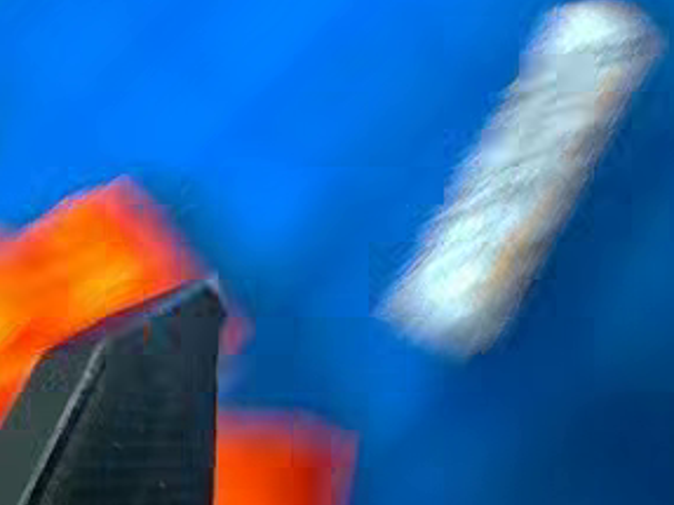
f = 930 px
[request] Determine the physical width of the batteries near column 520, row 177. Report lengths in cm. Roughly is fine. Reply in plain English.
[reply] The span of the batteries near column 520, row 177 from edge to edge is 2 cm.
[request] How far is the batteries near column 520, row 177 from where the picture was taken (cm)? Roughly is fine. Reply in plain English.
[reply] The batteries near column 520, row 177 appears at a camera distance of 15 cm.
[request] how long is the thing, the batteries near column 520, row 177
Report lengths in cm. Roughly is fine. Reply in plain English.
[reply] A ruler laid along the batteries near column 520, row 177 would read about 7 cm.
